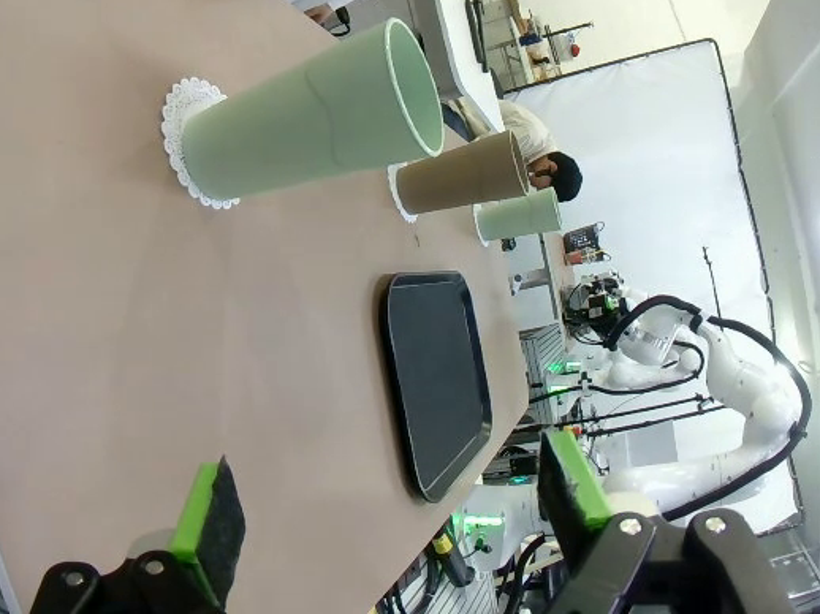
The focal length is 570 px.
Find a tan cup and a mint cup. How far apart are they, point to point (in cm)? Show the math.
Tan cup: at (480, 171), depth ≈ 68.6 cm
Mint cup: at (358, 108), depth ≈ 30.7 cm
Offset in the image plane ≈ 12.3 cm
Depth offset = 68.6 - 30.7 = 37.9 cm
Straight-line distance = √(offset in the image plane² + depth offset²) = √(12.3² + 37.9²) = 39.8 cm
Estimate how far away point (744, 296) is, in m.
3.322
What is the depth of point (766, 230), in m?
3.441
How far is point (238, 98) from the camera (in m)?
0.348
